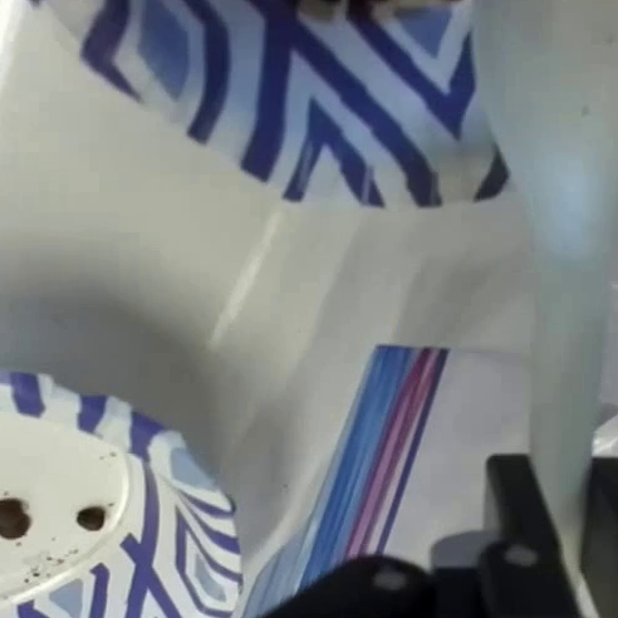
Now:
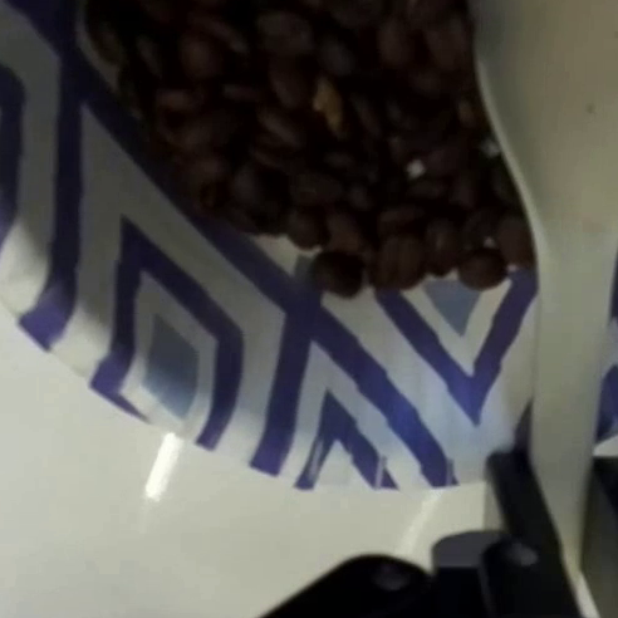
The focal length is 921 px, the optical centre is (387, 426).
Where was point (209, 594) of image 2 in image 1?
[97, 198]
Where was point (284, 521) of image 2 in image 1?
hidden
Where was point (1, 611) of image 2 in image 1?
out of view
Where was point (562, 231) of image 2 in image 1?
out of view
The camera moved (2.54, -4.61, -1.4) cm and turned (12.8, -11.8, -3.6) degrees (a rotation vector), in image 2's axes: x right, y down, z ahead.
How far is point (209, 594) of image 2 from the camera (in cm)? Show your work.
In image 1: (97, 198)
Lens distortion: small
With the camera's turn undone = (97, 198) rotated by (-12.8, 11.8, 3.6) degrees = (309, 403)
Parallax in y = 403 - 594 = -191 px
Pixels from centre = 403 - 426 = -23 px
Depth = (focal length × move down - pixels from centre × move ahead) / parallax = (921 × (-4.61) - (-23) × (-1.4)) / (-191) = (-4245.81 - 32.2) / (-191) = -4278.01 / (-191) = 22.4 cm
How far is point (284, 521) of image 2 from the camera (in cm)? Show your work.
In image 1: hidden, so can't triangulate
Estimated depth ≈ 21.2 cm
